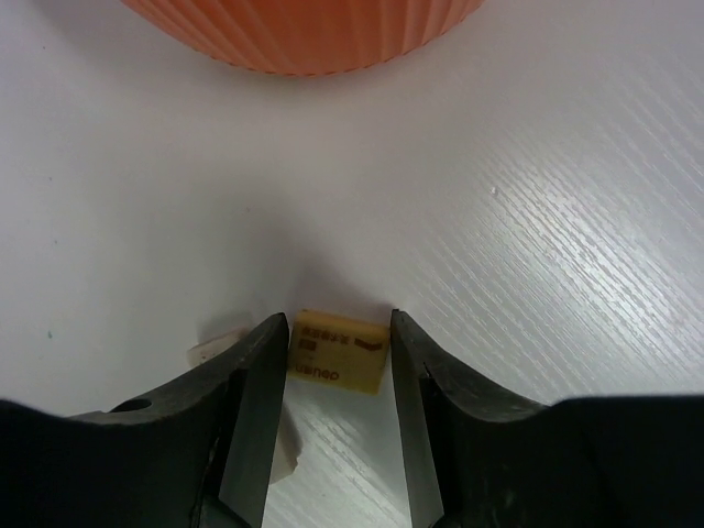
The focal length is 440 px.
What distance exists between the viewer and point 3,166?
0.15 m

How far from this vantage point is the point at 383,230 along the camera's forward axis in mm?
146

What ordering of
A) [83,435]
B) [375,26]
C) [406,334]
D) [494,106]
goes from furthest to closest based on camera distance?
1. [494,106]
2. [406,334]
3. [375,26]
4. [83,435]

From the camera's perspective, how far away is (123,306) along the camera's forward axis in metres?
0.16

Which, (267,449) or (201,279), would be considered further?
(201,279)

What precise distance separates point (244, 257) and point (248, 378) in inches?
2.66

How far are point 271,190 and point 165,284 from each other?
0.166 feet

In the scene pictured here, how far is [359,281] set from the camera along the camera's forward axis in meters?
0.15

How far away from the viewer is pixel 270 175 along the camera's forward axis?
0.482ft

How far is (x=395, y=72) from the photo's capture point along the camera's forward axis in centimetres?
14.1

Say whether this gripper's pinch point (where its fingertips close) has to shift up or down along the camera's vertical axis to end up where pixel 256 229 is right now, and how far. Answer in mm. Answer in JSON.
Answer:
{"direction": "up", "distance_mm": 32}

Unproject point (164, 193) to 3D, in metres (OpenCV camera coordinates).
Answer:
(-0.066, -0.026, 0.150)

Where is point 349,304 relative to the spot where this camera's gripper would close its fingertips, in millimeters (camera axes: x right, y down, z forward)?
(4, -7, 0)

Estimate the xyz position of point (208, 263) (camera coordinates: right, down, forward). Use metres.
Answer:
(-0.051, -0.001, 0.152)

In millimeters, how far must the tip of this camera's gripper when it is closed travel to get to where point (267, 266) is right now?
31

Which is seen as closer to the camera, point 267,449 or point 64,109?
point 267,449

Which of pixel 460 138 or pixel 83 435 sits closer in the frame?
pixel 83 435

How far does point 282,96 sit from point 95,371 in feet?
0.40

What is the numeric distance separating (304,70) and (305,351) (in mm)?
84

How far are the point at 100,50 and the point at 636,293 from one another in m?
0.20

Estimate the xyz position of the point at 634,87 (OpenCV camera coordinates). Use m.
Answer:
(0.088, -0.057, 0.136)

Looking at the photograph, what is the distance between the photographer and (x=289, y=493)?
15.9cm

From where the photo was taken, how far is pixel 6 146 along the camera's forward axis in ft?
0.50

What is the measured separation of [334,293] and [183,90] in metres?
0.09

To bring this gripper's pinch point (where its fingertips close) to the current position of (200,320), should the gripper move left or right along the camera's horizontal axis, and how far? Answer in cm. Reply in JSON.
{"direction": "left", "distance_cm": 4.9}

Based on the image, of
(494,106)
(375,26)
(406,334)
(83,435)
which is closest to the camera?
(83,435)

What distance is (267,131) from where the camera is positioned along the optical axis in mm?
146
